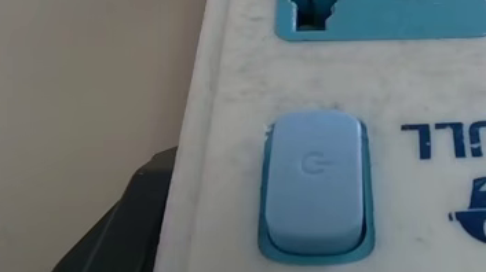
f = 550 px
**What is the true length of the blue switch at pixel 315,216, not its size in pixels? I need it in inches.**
0.7

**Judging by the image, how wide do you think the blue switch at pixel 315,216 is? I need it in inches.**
0.5

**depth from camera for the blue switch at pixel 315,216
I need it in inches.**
2.3

